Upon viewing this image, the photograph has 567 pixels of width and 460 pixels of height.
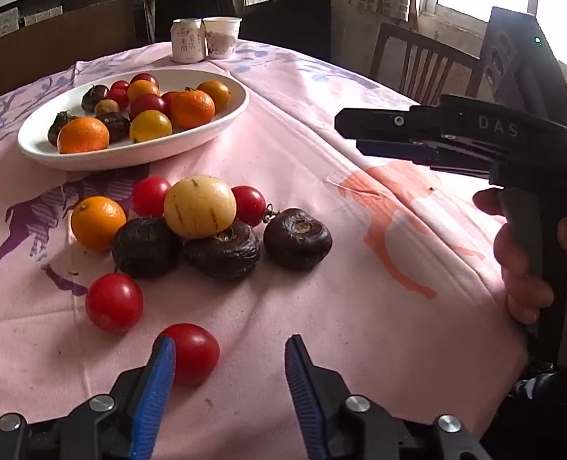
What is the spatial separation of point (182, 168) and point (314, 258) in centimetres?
14.9

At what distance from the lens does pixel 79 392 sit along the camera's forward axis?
0.12 m

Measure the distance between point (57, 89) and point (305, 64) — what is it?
0.46 meters

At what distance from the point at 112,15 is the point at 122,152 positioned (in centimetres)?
118.0

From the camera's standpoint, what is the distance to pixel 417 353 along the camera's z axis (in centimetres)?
15.1

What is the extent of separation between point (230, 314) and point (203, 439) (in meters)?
0.07

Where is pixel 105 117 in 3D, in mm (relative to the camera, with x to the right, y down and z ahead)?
(-177, -123, 276)

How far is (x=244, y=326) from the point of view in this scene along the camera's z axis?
0.16m

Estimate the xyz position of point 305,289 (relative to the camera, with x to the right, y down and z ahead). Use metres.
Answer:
(0.013, 0.034, 0.181)

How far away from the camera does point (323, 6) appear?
4.450 feet

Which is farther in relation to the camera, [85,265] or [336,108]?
[336,108]

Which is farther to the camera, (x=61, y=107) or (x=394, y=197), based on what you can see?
(x=61, y=107)

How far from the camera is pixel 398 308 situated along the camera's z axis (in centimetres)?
17.4

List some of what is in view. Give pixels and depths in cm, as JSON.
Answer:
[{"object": "white oval bowl", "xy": [79, 158], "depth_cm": 20.4}, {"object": "paper cup", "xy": [222, 36], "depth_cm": 52.2}, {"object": "can", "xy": [187, 40], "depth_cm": 50.1}, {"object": "red tomato", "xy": [192, 353], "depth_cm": 12.4}, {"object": "pale yellow round fruit", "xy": [199, 205], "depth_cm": 16.0}]

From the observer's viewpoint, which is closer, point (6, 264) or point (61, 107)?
point (6, 264)

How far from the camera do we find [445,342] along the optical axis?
0.16m

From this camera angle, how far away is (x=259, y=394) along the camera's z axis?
0.425ft

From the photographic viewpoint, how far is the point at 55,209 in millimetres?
211
